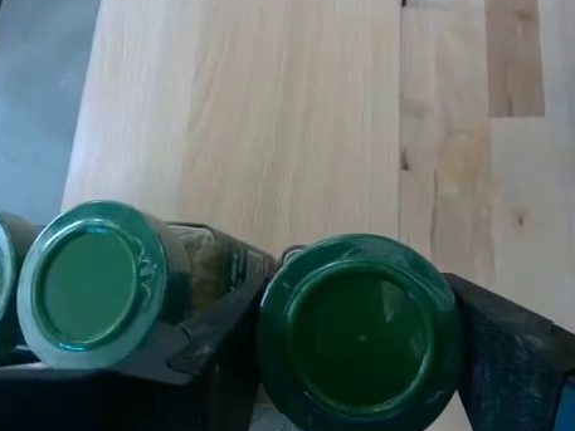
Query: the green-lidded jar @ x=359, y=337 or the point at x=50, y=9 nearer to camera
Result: the green-lidded jar @ x=359, y=337
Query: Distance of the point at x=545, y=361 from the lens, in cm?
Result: 5.8 centimetres
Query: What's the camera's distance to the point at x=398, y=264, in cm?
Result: 8.0 centimetres
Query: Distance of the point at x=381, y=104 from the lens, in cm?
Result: 20.7 centimetres
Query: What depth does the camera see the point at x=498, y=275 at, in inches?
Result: 12.0 inches
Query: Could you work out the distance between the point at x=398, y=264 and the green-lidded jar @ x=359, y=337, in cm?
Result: 1.6 centimetres
